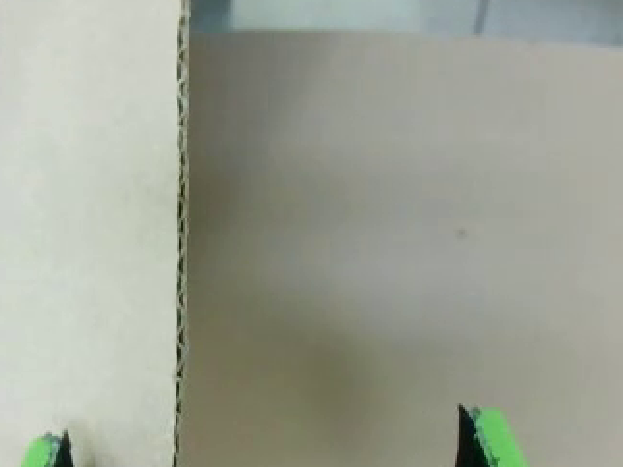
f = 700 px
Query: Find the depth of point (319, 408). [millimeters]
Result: 314
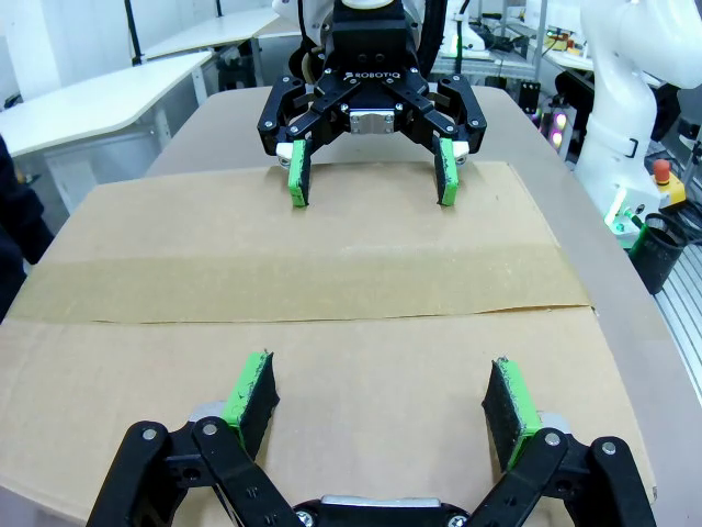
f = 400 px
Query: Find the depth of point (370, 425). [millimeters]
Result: 137
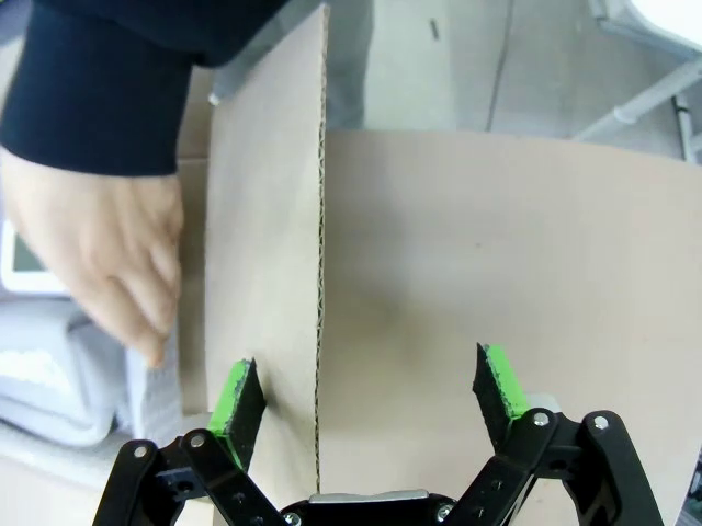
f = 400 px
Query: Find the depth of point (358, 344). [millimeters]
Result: 318
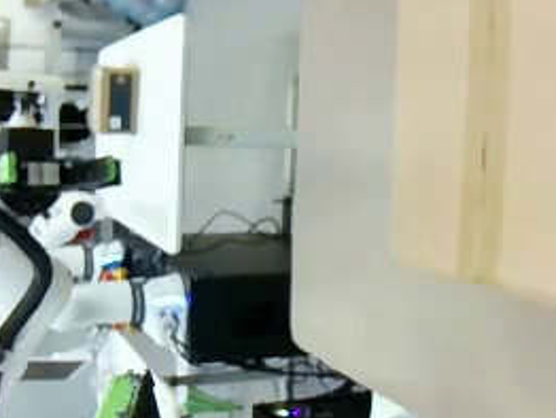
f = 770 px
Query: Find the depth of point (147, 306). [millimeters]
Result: 2088
